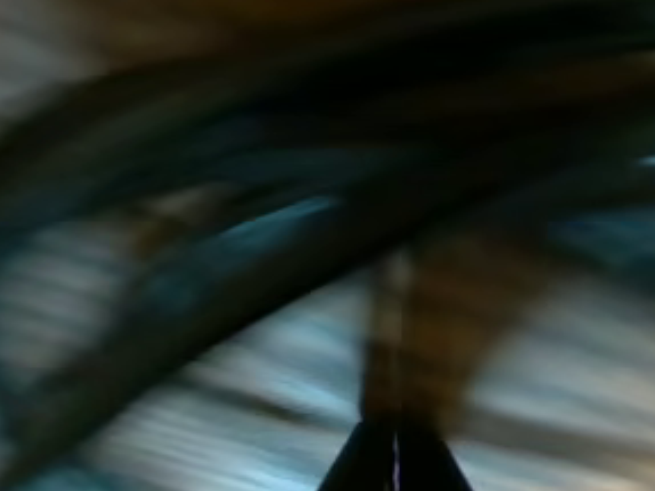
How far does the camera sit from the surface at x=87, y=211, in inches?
~3.1 in.
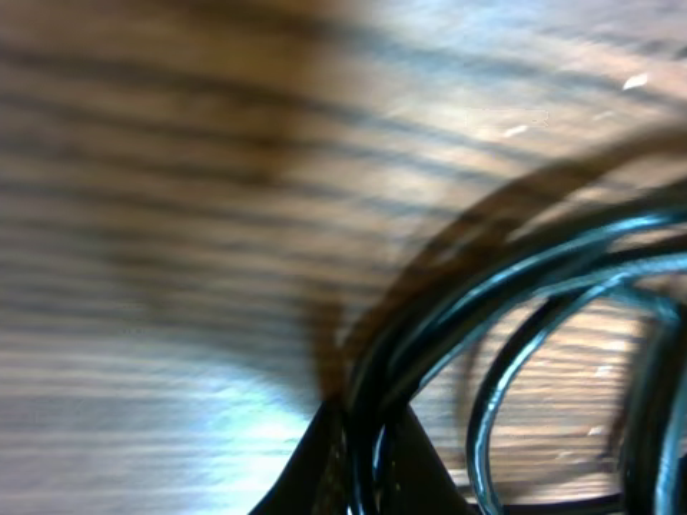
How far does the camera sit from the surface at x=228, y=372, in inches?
~3.4 in.
